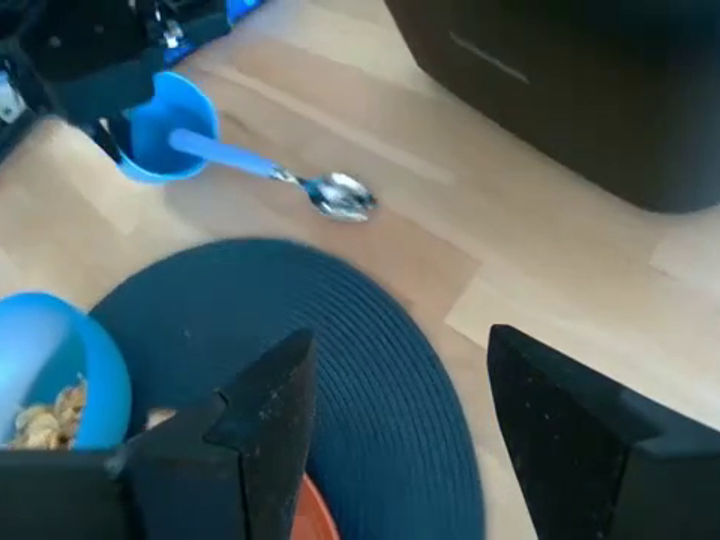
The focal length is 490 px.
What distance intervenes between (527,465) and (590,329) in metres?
0.21

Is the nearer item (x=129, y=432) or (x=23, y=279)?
(x=129, y=432)

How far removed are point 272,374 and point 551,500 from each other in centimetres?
5.1

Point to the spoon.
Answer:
(269, 168)

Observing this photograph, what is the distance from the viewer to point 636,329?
26.9 centimetres

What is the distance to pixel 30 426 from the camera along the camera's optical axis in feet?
1.17

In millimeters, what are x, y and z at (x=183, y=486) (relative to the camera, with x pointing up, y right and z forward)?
(-18, -15, 41)

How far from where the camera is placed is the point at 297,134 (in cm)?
40.9

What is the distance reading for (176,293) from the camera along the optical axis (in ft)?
1.27

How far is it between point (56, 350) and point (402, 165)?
1.041ft

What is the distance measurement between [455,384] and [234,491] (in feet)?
0.83

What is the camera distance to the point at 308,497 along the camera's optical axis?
0.889 feet

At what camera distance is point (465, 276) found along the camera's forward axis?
0.31m

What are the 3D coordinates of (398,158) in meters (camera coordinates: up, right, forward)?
(0.084, 0.029, 0.365)

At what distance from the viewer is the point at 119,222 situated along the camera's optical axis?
0.45 metres

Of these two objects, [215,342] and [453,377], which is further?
[215,342]

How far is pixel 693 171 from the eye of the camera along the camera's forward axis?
227 millimetres

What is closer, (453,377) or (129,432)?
(453,377)
